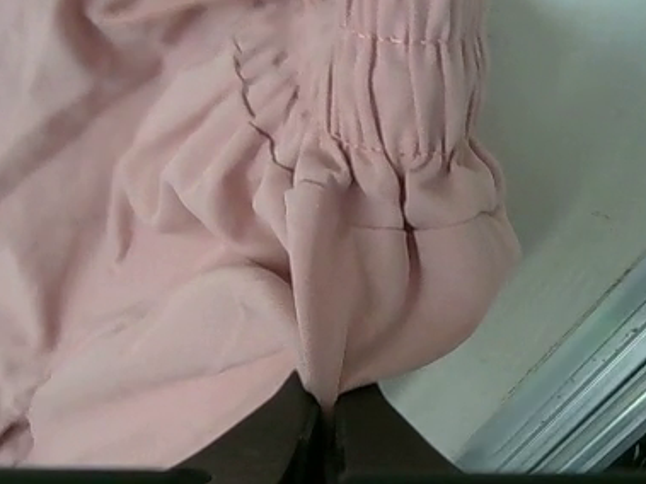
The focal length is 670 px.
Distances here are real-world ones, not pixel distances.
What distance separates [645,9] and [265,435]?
0.734ft

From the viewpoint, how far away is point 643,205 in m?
0.26

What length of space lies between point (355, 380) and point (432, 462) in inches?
1.47

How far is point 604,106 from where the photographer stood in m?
0.25

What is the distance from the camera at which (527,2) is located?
0.25m

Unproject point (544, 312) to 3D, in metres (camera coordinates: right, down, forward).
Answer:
(0.098, 0.031, 0.288)

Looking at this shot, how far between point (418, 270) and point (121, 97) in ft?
0.62

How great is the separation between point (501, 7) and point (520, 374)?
0.16 meters

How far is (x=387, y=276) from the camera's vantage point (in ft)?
0.49

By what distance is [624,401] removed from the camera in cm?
28.9

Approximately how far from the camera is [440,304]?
152mm

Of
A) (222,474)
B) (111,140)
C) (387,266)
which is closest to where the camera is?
(222,474)

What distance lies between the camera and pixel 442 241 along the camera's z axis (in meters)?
0.15

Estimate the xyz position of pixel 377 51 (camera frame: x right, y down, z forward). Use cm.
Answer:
(1.2, -4.2, 15.0)

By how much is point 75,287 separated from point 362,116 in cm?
21.5

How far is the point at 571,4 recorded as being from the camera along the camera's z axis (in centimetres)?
24.7

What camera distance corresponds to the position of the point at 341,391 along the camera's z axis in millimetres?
112

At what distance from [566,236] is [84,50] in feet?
0.70

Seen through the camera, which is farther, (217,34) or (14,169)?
(14,169)

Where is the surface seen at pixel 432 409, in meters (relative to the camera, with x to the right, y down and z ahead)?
(0.054, 0.083, 0.323)

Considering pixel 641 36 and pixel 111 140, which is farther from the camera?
pixel 111 140

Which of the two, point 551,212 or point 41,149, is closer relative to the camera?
point 551,212

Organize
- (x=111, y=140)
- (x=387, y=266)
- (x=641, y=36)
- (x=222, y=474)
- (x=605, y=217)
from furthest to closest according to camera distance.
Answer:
(x=111, y=140) → (x=605, y=217) → (x=641, y=36) → (x=387, y=266) → (x=222, y=474)
